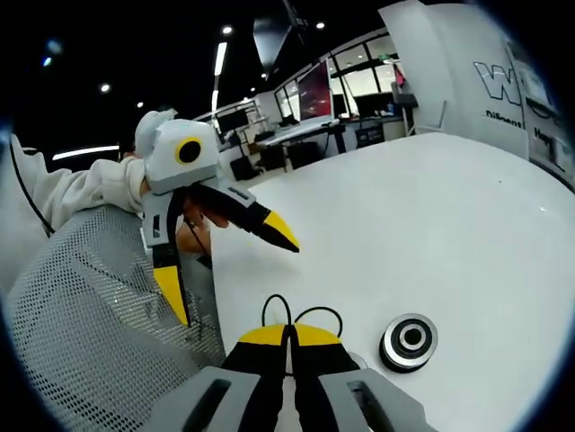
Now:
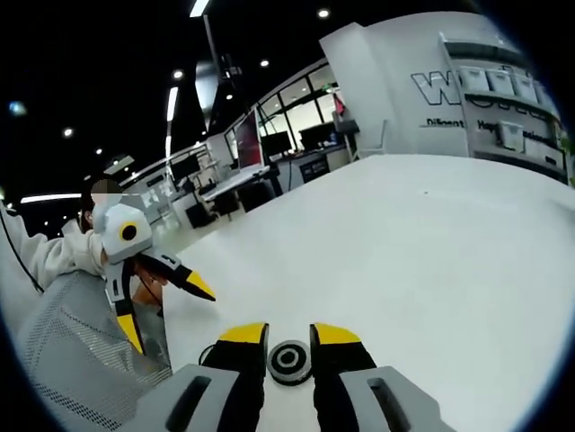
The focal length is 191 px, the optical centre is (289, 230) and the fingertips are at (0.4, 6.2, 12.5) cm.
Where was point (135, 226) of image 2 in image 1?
[199, 143]
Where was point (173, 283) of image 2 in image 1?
[239, 225]
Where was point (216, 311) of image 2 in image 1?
[290, 265]
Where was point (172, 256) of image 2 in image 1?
[243, 191]
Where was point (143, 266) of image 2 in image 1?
[197, 203]
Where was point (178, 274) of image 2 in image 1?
[251, 214]
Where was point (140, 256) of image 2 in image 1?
[198, 187]
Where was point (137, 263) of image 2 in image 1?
[190, 198]
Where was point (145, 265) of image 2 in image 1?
[201, 201]
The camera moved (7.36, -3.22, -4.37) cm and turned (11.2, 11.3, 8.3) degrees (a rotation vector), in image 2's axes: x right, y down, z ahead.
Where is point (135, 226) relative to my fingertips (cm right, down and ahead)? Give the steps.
Same point in image 1: (199, 143)
Lens distortion: too large to triangulate
Depth by eye ≈ 18.2 cm
Right of the camera ≈ -19.4 cm
Down from the camera ≈ -0.5 cm
Offset = (right, down, depth) - fingertips = (-19.4, -0.5, 18.2) - (0.4, 6.2, 12.5) = (-19.8, -6.7, 5.7) cm
Between the fingers? no
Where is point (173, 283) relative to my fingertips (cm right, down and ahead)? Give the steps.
Same point in image 1: (239, 225)
Lens distortion: too large to triangulate
Depth by eye ≈ 22.5 cm
Right of the camera ≈ -16.2 cm
Down from the camera ≈ 7.4 cm
Offset = (right, down, depth) - fingertips = (-16.2, 7.4, 22.5) - (0.4, 6.2, 12.5) = (-16.6, 1.2, 10.0) cm
Between the fingers? no
